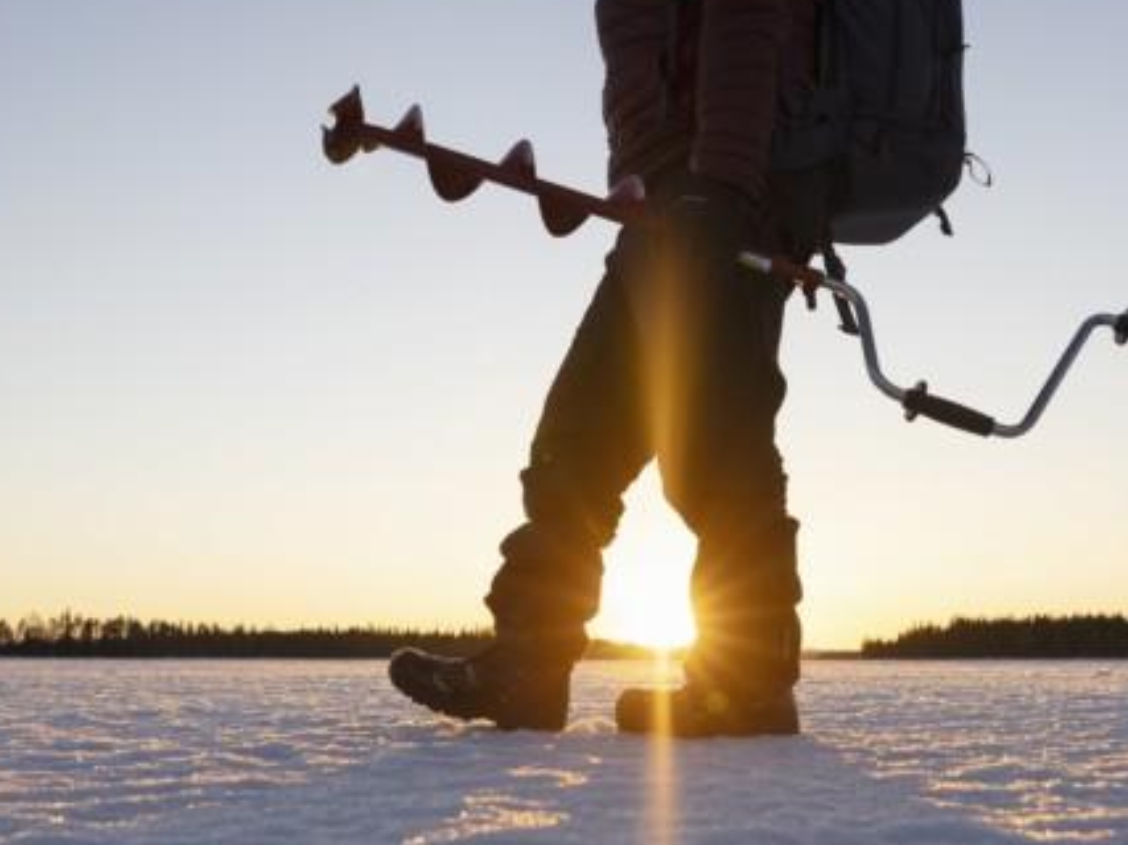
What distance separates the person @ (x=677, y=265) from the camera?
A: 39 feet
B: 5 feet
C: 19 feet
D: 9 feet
D: 9 feet

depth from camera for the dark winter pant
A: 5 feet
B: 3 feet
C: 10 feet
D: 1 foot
C: 10 feet

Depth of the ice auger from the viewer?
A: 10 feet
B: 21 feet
A: 10 feet

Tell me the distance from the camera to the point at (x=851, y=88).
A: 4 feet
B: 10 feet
B: 10 feet

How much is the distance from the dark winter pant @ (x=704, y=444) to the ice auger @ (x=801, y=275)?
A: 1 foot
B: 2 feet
A: 1 foot

